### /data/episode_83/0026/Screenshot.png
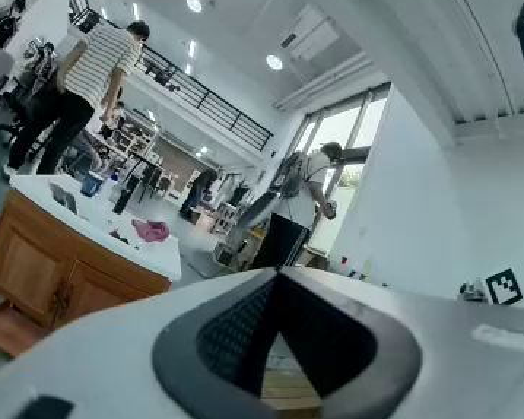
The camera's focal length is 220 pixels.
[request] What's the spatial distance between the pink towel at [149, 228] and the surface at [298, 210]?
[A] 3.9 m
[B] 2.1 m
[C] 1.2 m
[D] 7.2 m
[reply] [C] 1.2 m
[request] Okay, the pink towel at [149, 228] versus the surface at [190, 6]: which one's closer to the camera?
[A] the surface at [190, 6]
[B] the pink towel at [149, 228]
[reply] [B] the pink towel at [149, 228]
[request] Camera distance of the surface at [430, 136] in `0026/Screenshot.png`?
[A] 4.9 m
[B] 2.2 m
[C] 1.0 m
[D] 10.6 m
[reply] [B] 2.2 m
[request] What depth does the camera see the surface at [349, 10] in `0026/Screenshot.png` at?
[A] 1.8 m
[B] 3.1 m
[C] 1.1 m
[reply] [C] 1.1 m
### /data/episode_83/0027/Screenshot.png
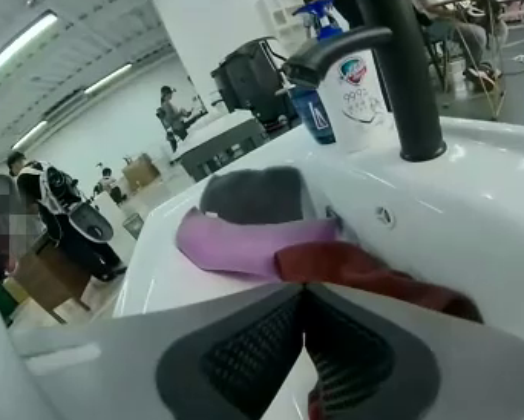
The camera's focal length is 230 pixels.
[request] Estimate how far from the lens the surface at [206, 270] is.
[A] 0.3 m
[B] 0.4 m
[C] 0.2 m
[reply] [A] 0.3 m
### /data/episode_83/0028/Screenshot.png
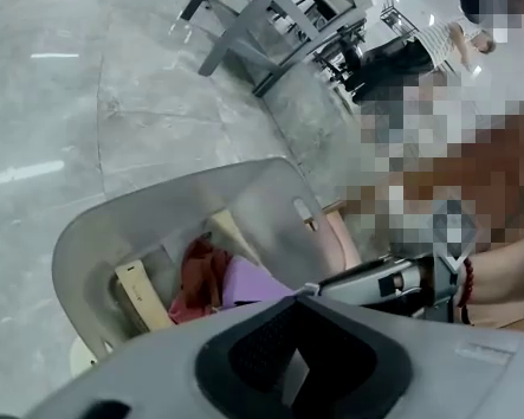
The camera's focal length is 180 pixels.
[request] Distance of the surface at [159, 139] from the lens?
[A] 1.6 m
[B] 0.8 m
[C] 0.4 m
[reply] [C] 0.4 m
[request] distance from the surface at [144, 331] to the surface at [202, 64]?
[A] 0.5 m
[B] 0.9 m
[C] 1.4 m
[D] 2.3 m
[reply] [B] 0.9 m
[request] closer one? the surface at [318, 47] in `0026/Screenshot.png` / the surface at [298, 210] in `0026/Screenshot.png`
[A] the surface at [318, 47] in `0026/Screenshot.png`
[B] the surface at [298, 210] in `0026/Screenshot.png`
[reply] [B] the surface at [298, 210] in `0026/Screenshot.png`
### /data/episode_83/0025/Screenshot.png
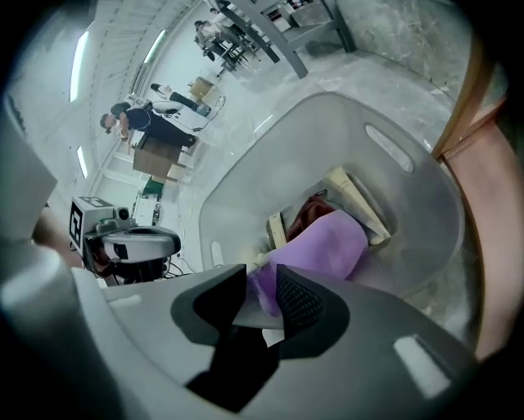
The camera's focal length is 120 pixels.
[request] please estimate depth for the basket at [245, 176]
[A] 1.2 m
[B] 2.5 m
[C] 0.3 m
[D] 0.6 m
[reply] [C] 0.3 m
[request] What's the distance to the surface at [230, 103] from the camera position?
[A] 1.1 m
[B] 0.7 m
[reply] [A] 1.1 m
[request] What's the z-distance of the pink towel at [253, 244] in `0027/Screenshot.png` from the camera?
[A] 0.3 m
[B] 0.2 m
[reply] [A] 0.3 m
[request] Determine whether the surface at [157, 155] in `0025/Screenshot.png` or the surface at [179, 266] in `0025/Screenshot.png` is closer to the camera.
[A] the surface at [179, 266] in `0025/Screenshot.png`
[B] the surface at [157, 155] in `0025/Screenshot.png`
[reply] [A] the surface at [179, 266] in `0025/Screenshot.png`
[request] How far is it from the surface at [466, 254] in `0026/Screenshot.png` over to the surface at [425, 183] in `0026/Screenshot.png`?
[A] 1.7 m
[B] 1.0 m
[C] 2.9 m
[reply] [B] 1.0 m
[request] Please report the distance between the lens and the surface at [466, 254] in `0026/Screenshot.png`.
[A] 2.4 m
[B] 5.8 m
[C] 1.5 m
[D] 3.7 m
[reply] [C] 1.5 m
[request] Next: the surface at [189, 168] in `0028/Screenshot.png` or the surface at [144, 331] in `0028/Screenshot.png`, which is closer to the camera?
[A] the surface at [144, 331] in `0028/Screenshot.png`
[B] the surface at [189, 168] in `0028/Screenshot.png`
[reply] [A] the surface at [144, 331] in `0028/Screenshot.png`
